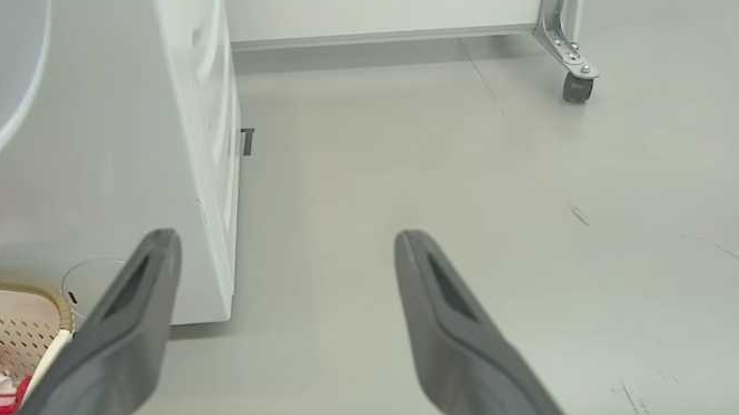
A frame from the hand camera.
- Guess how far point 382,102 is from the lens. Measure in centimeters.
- 96.0 centimeters
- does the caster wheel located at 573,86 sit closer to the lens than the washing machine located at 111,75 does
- No
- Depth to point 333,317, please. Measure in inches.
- 23.7 inches
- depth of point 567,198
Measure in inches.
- 30.6 inches
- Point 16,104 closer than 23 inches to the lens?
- Yes
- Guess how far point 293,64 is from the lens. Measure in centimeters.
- 107.0 centimeters
